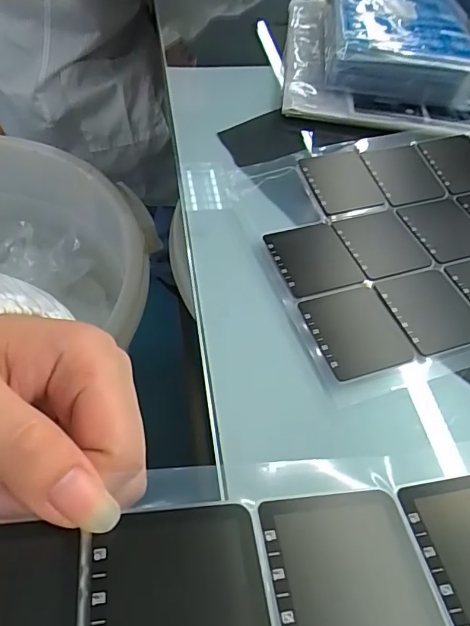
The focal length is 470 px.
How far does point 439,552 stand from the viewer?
0.159 meters

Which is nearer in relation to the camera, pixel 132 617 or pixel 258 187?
pixel 132 617

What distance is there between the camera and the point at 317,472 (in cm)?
17.0

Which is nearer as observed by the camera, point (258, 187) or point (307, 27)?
point (258, 187)

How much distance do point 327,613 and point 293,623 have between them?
11 mm

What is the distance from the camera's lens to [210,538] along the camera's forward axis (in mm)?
148

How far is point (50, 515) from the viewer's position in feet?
0.448

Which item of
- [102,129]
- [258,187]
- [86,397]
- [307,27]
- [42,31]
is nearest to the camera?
[86,397]

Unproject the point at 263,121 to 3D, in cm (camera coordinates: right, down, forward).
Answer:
(2.5, -16.8, 41.4)

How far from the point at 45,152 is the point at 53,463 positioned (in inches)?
25.92

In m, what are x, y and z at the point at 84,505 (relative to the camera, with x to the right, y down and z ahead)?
(-0.044, 0.056, 0.137)

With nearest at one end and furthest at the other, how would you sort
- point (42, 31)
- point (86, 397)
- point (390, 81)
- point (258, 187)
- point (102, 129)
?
point (86, 397) < point (258, 187) < point (390, 81) < point (42, 31) < point (102, 129)

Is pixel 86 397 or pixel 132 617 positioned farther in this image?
pixel 86 397

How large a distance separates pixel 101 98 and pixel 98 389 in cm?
77.7

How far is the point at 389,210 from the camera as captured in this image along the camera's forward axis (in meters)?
0.342

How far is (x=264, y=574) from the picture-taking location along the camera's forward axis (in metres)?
0.146

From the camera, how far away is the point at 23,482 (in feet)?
0.437

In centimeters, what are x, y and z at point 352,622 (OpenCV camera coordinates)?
(3.5, 9.1, 14.0)

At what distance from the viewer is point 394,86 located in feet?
1.319

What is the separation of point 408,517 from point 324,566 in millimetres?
37

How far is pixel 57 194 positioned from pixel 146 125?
0.217 metres

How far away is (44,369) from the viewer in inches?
6.23

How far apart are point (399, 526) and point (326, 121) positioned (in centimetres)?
34.0
